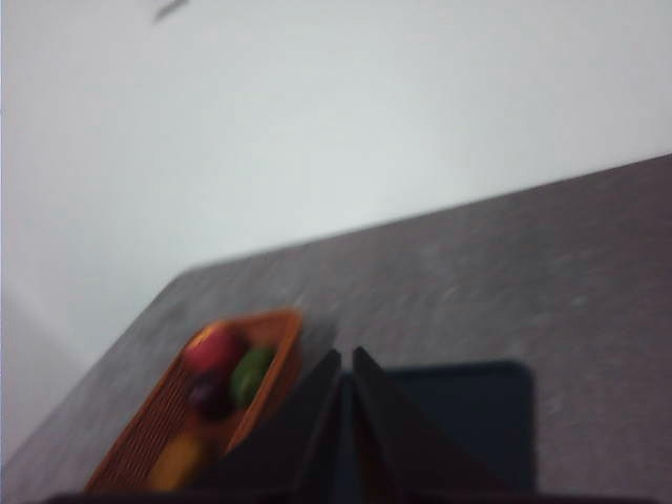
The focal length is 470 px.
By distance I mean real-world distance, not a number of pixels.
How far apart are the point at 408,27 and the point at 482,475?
68.9cm

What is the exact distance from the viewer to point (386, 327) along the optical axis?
616mm

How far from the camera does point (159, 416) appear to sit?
0.598 m

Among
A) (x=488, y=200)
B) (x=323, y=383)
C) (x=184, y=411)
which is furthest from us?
(x=488, y=200)

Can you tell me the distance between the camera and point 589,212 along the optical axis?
629mm

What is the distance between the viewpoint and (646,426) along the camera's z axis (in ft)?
1.239

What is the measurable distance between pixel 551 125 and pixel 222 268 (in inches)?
26.91

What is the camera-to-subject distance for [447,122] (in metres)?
0.724

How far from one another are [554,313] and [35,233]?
1.175 metres

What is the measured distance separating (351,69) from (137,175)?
50.9 cm

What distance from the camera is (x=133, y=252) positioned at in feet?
3.613

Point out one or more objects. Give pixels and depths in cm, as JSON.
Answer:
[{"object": "plate", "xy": [462, 415], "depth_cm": 45.4}]

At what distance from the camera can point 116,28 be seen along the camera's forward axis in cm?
79.5

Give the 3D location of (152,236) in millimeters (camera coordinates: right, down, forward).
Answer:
(-426, -31, 1054)

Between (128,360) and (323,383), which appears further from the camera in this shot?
(128,360)

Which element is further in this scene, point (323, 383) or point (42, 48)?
point (42, 48)

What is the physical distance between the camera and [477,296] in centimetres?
58.9

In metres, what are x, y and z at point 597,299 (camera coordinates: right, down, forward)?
(0.268, 0.052, 0.504)
